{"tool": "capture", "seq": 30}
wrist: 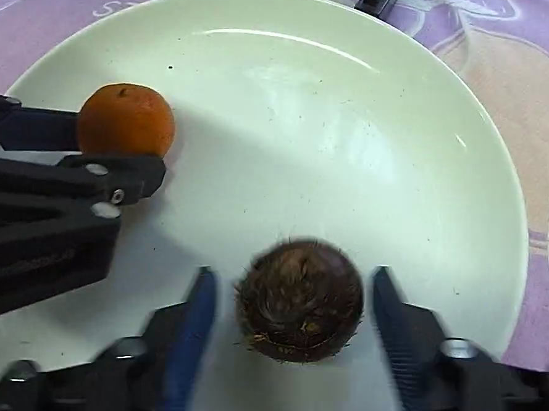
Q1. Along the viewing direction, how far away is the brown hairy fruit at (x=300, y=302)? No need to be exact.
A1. 11 centimeters.

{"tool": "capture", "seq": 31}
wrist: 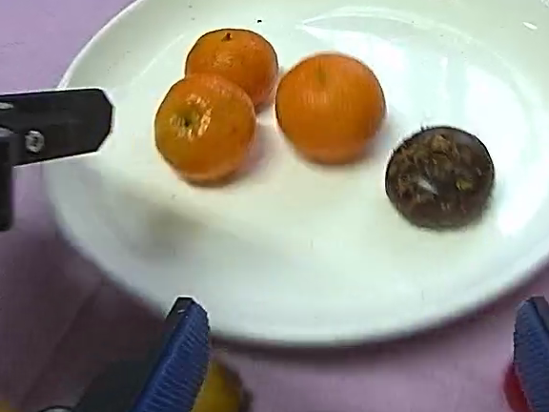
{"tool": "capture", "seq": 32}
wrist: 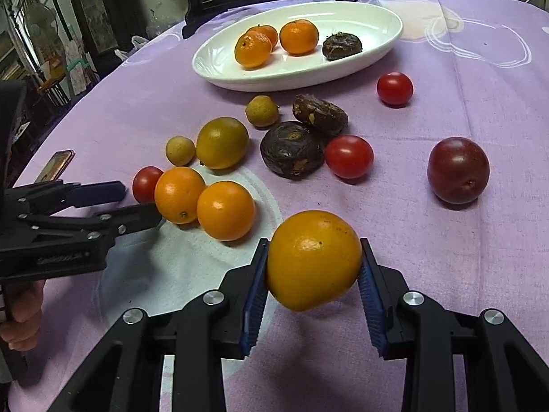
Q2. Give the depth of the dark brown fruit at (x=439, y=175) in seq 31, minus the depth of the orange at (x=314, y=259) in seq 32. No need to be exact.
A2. 12 centimeters.

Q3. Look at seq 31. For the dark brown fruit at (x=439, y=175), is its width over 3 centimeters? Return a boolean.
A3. True

